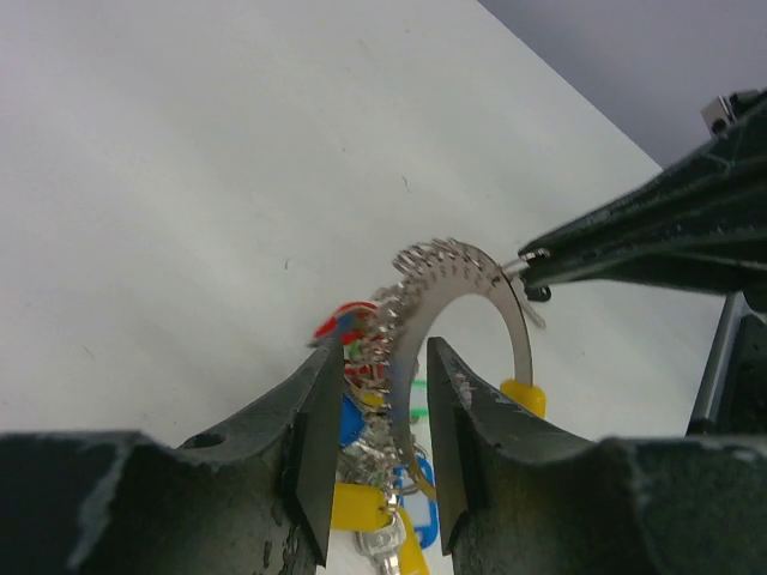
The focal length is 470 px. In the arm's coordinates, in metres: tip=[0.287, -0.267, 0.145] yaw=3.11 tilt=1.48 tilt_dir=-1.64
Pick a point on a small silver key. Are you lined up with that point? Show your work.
Small silver key: at (379, 545)
Going straight down, the gripper lands at: (297, 451)
Gap right in the picture ~ 0.044 m
Gap up in the picture ~ -0.046 m
Picture right, in the arm's axes = (cos(yaw), sin(yaw)) = (cos(3.11), sin(3.11)) = (-1.000, 0.032)
Picture up, in the arm's axes = (-sin(yaw), cos(yaw)) = (-0.032, -1.000)
Move = gap right * picture right + gap up * picture up = 0.044 * (-1.000, 0.032) + (-0.046) * (-0.032, -1.000) = (-0.043, 0.047) m
Goal = tip + move = (0.287, -0.267) + (-0.043, 0.047) = (0.244, -0.220) m
Distance to move = sqrt((-0.043)**2 + 0.047**2) = 0.064 m
Lined up (within 0.02 m)? 0.064 >= 0.02, so no
